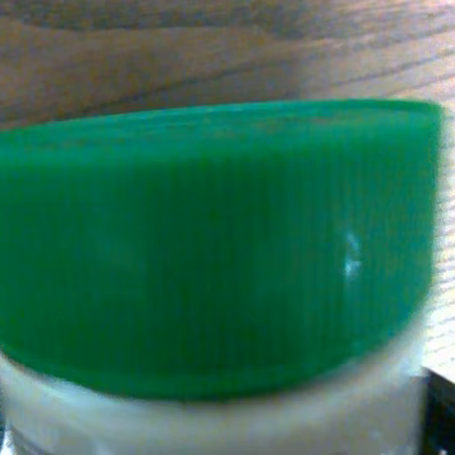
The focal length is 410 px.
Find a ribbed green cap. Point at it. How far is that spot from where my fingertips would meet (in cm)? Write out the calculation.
Where the fingertips would meet: pixel (184, 373), depth ≈ 9.5 cm
Ribbed green cap: pixel (199, 240), depth ≈ 8.4 cm
Ahead = object depth - fingertip depth = 8.4 - 9.5 = -1.1 cm
Right of the fingertips ≈ 0.3 cm
Down from the fingertips ≈ -3.1 cm
Total distance = √(ahead² + right² + down²) = √((-1.1)² + 0.3² + (-3.1)²) = 3.3 cm
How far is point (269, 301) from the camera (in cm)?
9.1
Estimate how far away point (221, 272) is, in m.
0.086
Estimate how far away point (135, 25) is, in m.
0.084
